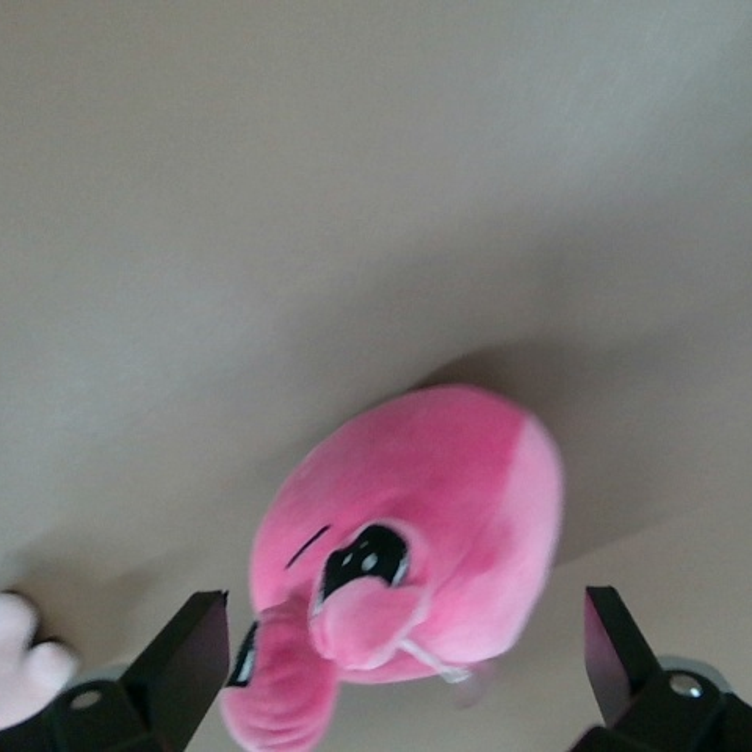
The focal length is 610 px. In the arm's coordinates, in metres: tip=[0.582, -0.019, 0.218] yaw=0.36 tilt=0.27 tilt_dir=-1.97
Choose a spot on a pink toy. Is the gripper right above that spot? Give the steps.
Pink toy: pixel (403, 552)
Where the gripper would land: (484, 390)
Gap right in the image ≈ -0.018 m
Gap up in the image ≈ -0.027 m
Image right, in the arm's axes = (cos(yaw), sin(yaw)) = (cos(0.36), sin(0.36)) = (0.936, 0.352)
Image up, in the arm's axes = (-sin(yaw), cos(yaw)) = (-0.352, 0.936)
Move = gap right × image right + gap up × image up = -0.018 × (0.936, 0.352) + (-0.027) × (-0.352, 0.936) = (-0.007, -0.032) m
Target = tip + move = (0.582, -0.019) + (-0.007, -0.032) = (0.575, -0.051) m
Length of the move = √((-0.007)² + (-0.032)²) = 0.033 m
Lined up (within 0.02 m)? 0.033 ≥ 0.02, so no
